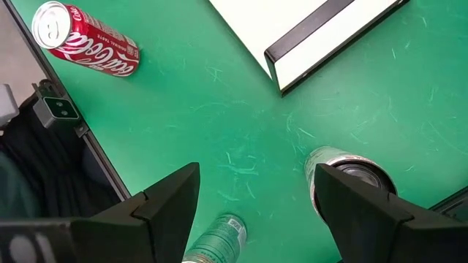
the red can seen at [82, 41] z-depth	11.0 inches.
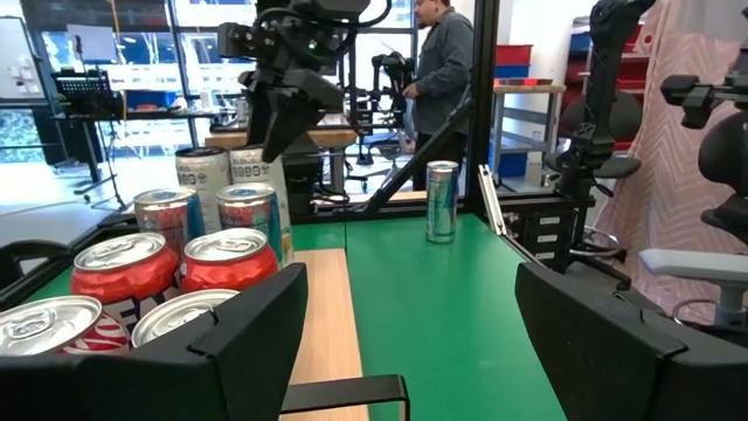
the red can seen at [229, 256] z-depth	10.0 inches.
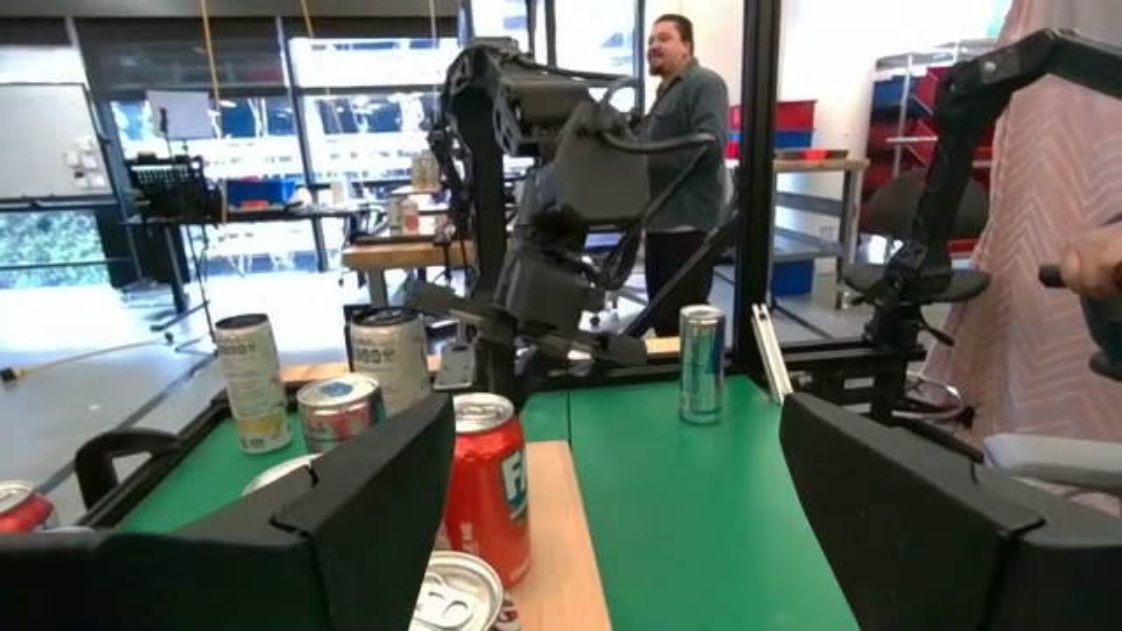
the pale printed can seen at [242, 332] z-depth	24.0 inches.
